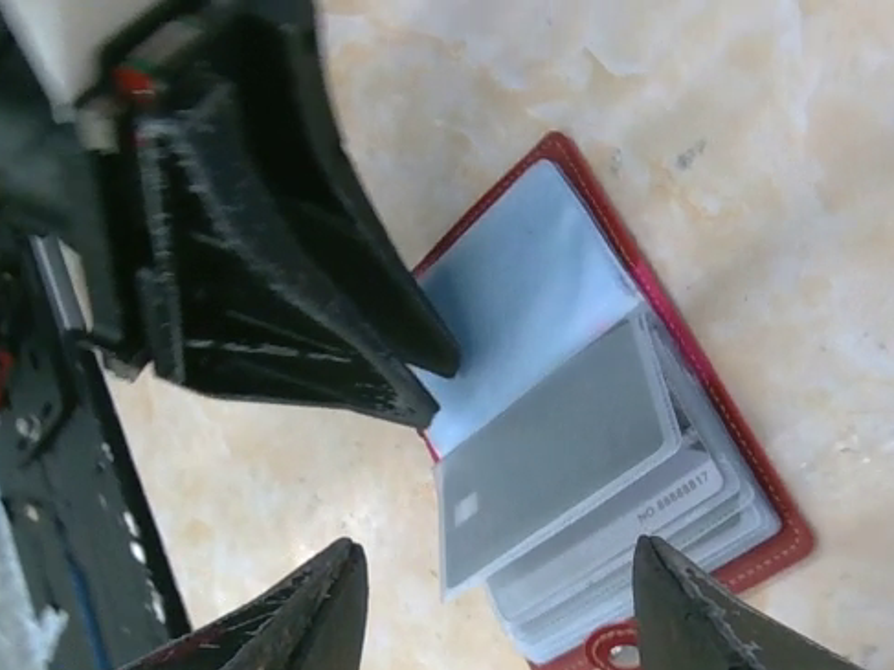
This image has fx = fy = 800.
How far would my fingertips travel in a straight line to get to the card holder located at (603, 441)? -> approximately 8.0 cm
